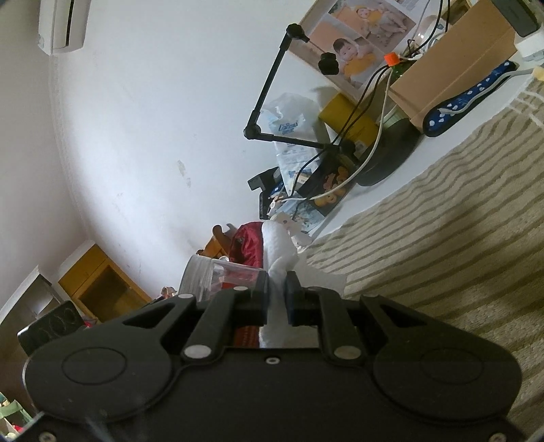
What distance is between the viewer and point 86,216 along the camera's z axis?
7.913ft

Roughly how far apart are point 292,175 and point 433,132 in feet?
1.032

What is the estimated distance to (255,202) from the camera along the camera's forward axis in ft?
3.111

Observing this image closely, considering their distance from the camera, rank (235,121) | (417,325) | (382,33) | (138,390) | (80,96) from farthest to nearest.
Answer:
(80,96) → (235,121) → (382,33) → (417,325) → (138,390)

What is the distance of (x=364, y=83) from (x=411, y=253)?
1.359 ft

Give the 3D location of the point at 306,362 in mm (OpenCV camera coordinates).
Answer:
(8, 34, 53)

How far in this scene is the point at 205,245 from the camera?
4.437 feet

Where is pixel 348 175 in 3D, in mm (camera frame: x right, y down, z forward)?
(166, -95, 534)

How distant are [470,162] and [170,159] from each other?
107.7cm

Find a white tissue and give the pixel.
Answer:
[277, 253]

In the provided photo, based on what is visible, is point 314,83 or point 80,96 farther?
point 80,96

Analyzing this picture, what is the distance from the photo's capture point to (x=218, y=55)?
0.624m

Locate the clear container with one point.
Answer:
(218, 277)

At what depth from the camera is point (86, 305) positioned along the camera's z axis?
2865 mm

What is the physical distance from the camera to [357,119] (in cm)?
50.0

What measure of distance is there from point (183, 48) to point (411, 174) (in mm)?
769

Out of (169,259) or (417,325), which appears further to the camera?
(169,259)

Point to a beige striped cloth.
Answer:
[459,238]

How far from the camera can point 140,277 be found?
265.9 centimetres

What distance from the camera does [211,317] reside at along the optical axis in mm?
71
